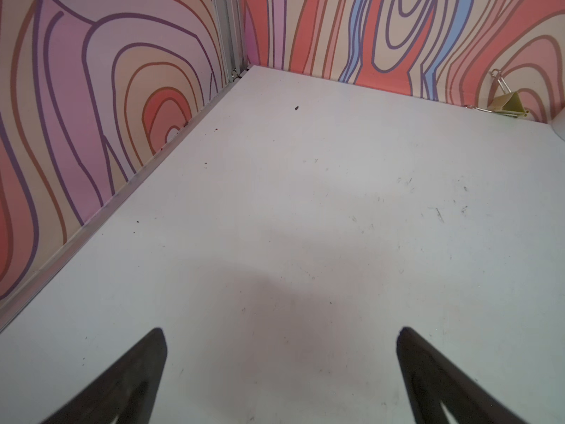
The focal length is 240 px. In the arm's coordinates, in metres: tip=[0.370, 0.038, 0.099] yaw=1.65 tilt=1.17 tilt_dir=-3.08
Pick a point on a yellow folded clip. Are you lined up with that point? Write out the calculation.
Yellow folded clip: pixel (510, 103)
Where the gripper would land if lowered straight down: (276, 374)
Offset right in the picture ≈ 0.324 m
Offset up in the picture ≈ 0.293 m
Picture right, in the arm's axes = (cos(yaw), sin(yaw)) = (cos(1.65), sin(1.65)) = (-0.079, 0.997)
Picture up, in the arm's axes = (-sin(yaw), cos(yaw)) = (-0.997, -0.079)
Move = offset right × picture right + offset up × picture up = 0.324 × (-0.079, 0.997) + 0.293 × (-0.997, -0.079) = (-0.318, 0.300) m
Target = tip + move = (0.370, 0.038) + (-0.318, 0.300) = (0.052, 0.338) m
Distance to move = √((-0.318)² + 0.300²) = 0.437 m
Lined up (within 0.02 m)? 0.437 ≥ 0.02, so no
